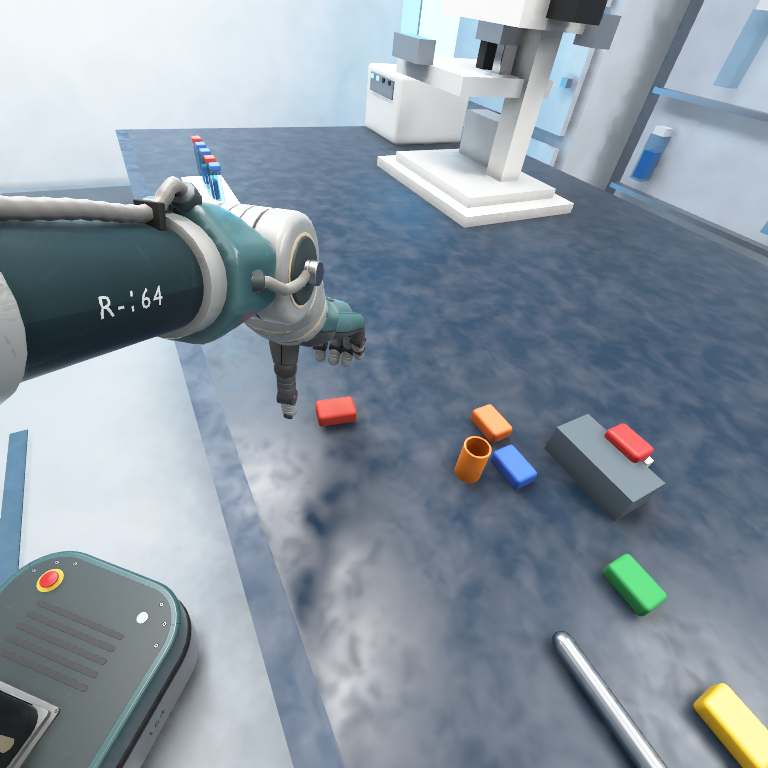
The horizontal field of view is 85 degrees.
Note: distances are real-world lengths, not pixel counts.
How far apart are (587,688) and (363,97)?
12.010 feet

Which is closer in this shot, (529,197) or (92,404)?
(529,197)

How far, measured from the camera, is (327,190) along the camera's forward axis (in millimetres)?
1183

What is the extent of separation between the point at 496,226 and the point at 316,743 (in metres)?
1.12

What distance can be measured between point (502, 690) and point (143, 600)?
812mm

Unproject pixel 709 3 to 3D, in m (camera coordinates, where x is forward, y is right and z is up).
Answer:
(1.925, 1.510, 1.765)

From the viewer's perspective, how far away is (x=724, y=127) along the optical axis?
6.544 feet

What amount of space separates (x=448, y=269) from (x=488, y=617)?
0.70 meters

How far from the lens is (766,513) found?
53.1 centimetres

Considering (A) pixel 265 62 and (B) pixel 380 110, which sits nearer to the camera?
(B) pixel 380 110

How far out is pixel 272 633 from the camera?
0.38 meters

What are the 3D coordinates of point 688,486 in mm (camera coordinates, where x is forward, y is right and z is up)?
(549, 403, -136)

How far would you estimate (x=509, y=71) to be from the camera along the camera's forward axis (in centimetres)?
108.1

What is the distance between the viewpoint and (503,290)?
873 millimetres

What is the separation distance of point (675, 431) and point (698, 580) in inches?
9.34

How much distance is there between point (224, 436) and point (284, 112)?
314.2 centimetres

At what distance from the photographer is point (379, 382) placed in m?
0.63

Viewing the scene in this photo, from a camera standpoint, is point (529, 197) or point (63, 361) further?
point (529, 197)

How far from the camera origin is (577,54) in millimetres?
2160

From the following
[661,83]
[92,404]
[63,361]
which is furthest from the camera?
[661,83]

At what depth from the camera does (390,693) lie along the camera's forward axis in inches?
14.01

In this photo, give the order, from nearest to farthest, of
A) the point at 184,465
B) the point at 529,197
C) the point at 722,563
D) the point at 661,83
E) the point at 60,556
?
1. the point at 722,563
2. the point at 60,556
3. the point at 529,197
4. the point at 184,465
5. the point at 661,83

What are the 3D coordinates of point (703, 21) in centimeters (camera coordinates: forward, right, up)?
(196.0, 151.0, 171.3)
